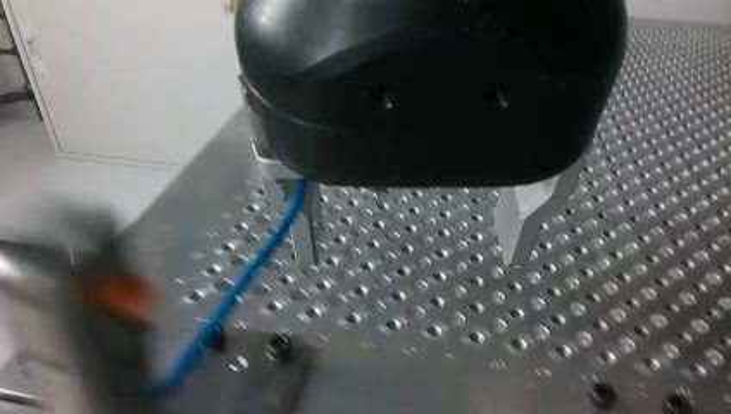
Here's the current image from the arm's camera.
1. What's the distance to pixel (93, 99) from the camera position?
The camera is separated from pixel (93, 99) by 59.8 inches.
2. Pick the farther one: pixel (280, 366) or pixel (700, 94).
Between pixel (700, 94) and pixel (280, 366), the one that lies farther from the camera is pixel (700, 94).
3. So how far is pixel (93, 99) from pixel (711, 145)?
A straight line from pixel (93, 99) to pixel (711, 145) would be 61.5 inches long.
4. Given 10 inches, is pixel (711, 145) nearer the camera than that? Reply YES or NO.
NO.
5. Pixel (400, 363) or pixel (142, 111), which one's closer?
Of pixel (400, 363) and pixel (142, 111), the one nearer the lens is pixel (400, 363).
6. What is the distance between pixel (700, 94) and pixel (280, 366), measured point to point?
As the crow flies, pixel (700, 94) to pixel (280, 366) is 19.7 inches.
